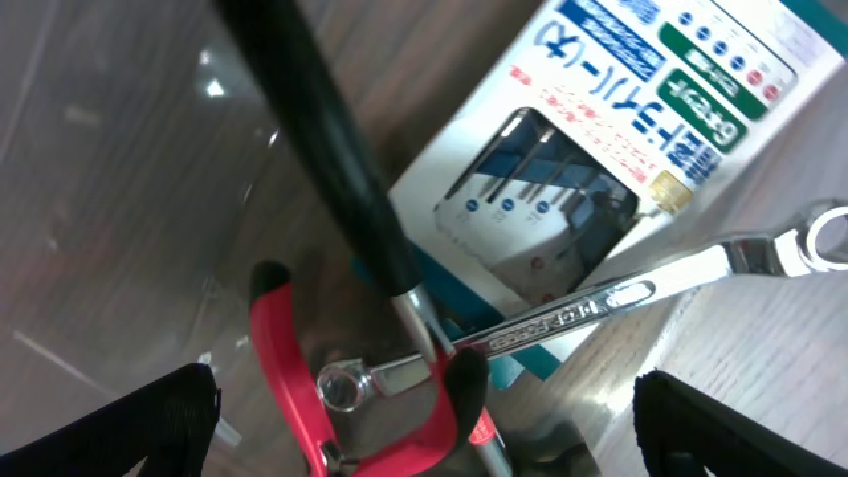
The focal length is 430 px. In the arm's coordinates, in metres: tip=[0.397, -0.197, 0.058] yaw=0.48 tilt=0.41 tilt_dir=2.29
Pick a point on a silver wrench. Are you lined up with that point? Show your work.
Silver wrench: at (623, 294)
Where the gripper would land: (433, 352)
Gap right in the picture ≈ 0.052 m
Gap up in the picture ≈ 0.018 m
Picture right, in the arm's axes = (cos(yaw), sin(yaw)) = (cos(0.48), sin(0.48)) = (0.887, 0.462)
Picture up, in the arm's axes = (-sin(yaw), cos(yaw)) = (-0.462, 0.887)
Move = gap right * picture right + gap up * picture up = 0.052 * (0.887, 0.462) + 0.018 * (-0.462, 0.887) = (0.038, 0.040) m
New position = tip + move = (0.397, -0.197) + (0.038, 0.040) = (0.435, -0.157) m
Length of the move = sqrt(0.038^2 + 0.040^2) = 0.055 m
Lined up (within 0.02 m)? 0.055 >= 0.02, so no
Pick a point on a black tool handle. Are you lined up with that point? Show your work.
Black tool handle: at (333, 147)
Where the gripper would land: (433, 352)
Gap right in the picture ≈ -0.021 m
Gap up in the picture ≈ 0.054 m
Picture right, in the arm's axes = (cos(yaw), sin(yaw)) = (cos(0.48), sin(0.48)) = (0.887, 0.462)
Picture up, in the arm's axes = (-sin(yaw), cos(yaw)) = (-0.462, 0.887)
Move = gap right * picture right + gap up * picture up = -0.021 * (0.887, 0.462) + 0.054 * (-0.462, 0.887) = (-0.044, 0.038) m
New position = tip + move = (0.397, -0.197) + (-0.044, 0.038) = (0.353, -0.159) m
Length of the move = sqrt((-0.044)^2 + 0.038^2) = 0.058 m
Lined up (within 0.02 m)? 0.058 >= 0.02, so no
